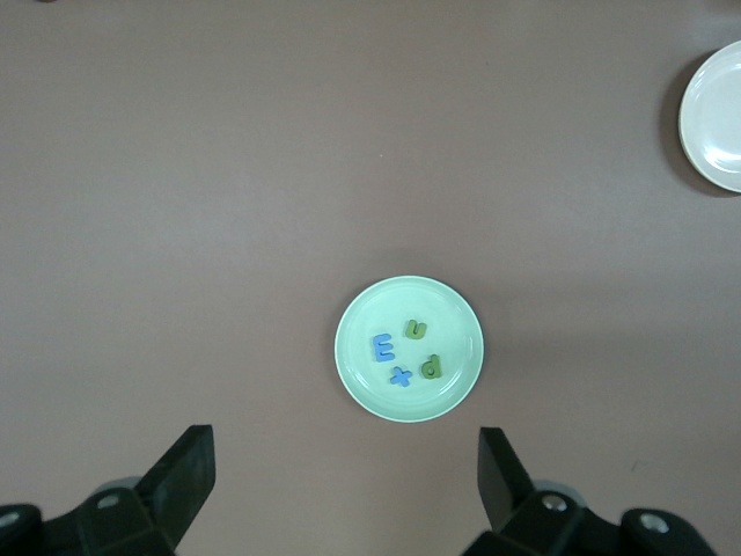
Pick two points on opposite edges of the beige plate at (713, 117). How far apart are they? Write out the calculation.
Physical size ≈ 15.8 cm
Opposite edges: (709, 57), (709, 181)
Apparent size = 181 − 57 = 124 px
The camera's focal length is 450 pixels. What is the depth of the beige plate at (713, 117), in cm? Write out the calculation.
Depth = focal length × physical size / apparent size = 450 × 15.8 / 124 = 57.3 cm
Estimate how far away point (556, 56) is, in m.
0.604
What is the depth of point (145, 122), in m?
0.609
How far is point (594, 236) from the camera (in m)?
0.619
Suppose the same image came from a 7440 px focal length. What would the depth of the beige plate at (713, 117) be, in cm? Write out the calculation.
Depth = focal length × physical size / apparent size = 7440 × 15.8 / 124 = 948.0 cm
